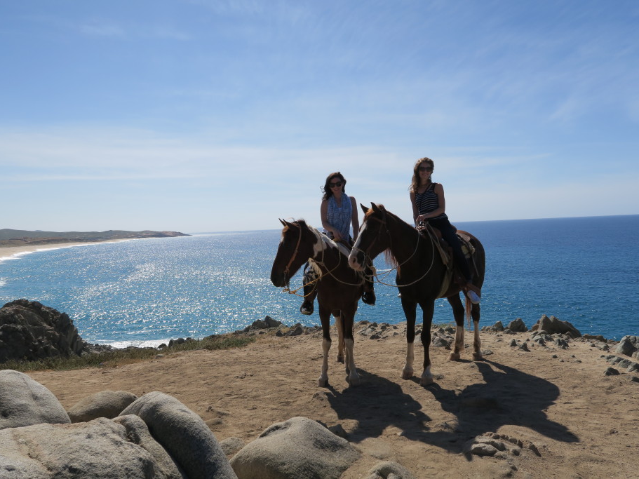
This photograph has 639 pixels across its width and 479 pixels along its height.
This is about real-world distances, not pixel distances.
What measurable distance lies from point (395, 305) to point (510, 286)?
17.0 metres

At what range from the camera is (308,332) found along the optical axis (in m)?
15.2

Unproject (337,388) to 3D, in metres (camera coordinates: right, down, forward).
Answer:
(0.34, 2.80, 8.09)

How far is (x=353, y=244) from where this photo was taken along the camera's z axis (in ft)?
25.9

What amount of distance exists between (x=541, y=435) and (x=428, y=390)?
2.20 metres

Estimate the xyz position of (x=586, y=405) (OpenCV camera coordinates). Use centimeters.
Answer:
(421, 262, 690)

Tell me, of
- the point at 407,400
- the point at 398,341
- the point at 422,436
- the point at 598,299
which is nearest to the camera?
the point at 422,436

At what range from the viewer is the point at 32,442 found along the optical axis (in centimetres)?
324

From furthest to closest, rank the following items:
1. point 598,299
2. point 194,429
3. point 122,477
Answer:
point 598,299 > point 194,429 > point 122,477

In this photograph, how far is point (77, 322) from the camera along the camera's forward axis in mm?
36117

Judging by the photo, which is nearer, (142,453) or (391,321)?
(142,453)

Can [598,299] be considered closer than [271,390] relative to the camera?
No

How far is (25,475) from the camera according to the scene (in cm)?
280

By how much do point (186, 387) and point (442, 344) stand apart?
6.23m

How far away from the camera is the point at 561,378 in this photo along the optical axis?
8124mm

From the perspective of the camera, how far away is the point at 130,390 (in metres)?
8.79

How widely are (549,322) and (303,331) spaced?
7990 millimetres

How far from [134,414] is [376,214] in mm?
4748

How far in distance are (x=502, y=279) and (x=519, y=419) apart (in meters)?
52.0

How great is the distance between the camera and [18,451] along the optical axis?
3073mm

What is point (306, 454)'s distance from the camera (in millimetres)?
4954

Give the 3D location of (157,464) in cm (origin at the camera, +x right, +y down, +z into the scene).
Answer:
(-138, 192, 366)
